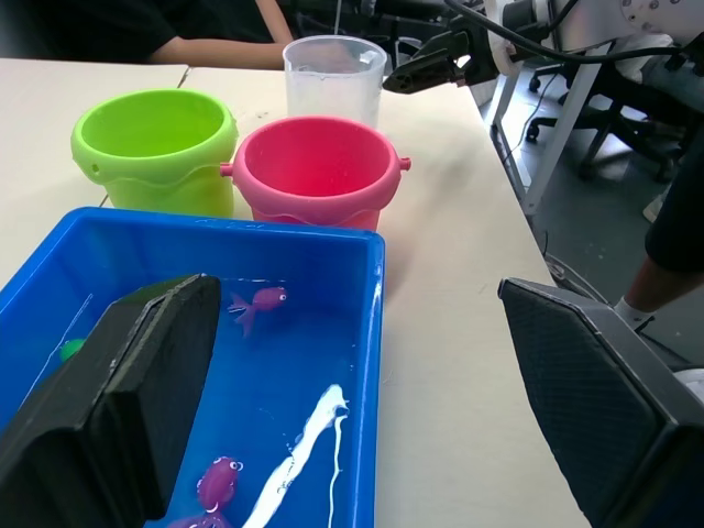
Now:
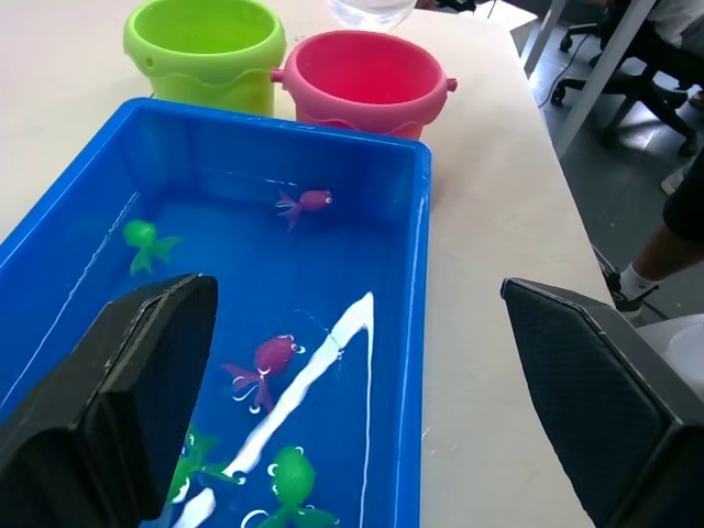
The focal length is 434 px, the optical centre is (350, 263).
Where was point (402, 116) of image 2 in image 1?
[353, 204]
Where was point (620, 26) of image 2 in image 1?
[581, 70]
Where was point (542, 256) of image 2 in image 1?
hidden
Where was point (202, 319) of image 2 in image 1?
on the gripper
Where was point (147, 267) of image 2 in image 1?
hidden
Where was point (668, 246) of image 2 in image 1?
[656, 278]
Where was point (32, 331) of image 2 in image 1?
out of view
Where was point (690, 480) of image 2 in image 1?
on the gripper
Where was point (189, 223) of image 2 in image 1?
hidden
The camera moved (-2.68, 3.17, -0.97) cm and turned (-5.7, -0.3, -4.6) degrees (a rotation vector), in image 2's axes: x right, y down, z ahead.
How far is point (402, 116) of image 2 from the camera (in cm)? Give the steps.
In image 1: (353, 204)
Lens distortion: small
With the camera's turn undone = (353, 204) rotated by (5.7, 0.3, 4.6) degrees = (362, 160)
Disparity in y = 160 - 116 = 44 px
Pixels from centre = 160 - 263 = -103 px
Depth = (focal length * move down - pixels from centre * move ahead) / disparity = (434 * 3.17 - (-103) * (-0.97)) / 44 = (1375.78 - 99.91) / 44 = 1275.87 / 44 = 29.0 cm
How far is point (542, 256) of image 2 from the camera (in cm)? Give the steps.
In image 1: hidden, so can't triangulate
Depth ~ 34.2 cm
